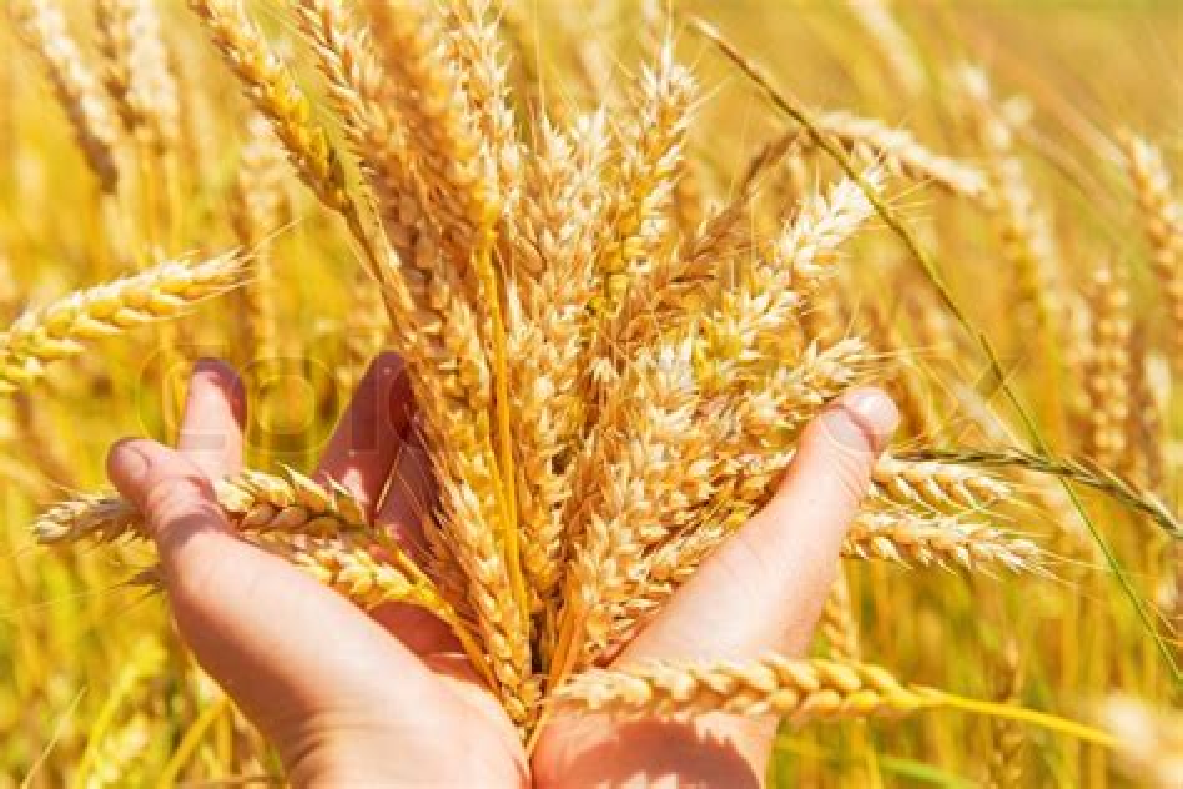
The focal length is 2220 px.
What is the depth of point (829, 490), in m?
0.71
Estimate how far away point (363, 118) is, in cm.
65.0
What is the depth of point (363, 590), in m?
0.67
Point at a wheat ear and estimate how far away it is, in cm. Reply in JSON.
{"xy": [779, 695], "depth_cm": 59.9}
